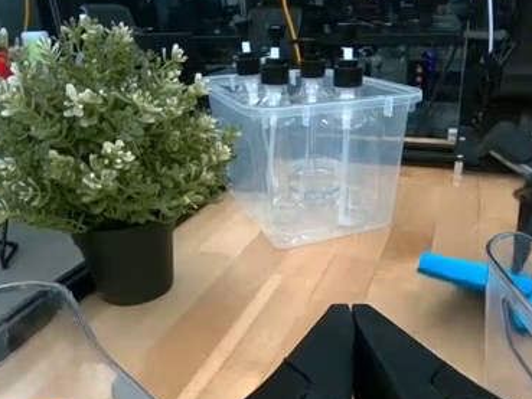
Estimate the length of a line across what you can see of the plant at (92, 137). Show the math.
True size ~ 15.1 cm
Endpoints: (84, 231), (103, 25)
Apparent size = sqrt((103 - 84)**2 + (231 - 25)**2) = 207 px
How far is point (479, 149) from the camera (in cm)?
40.2
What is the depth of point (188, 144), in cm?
34.9
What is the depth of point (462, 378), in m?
0.07
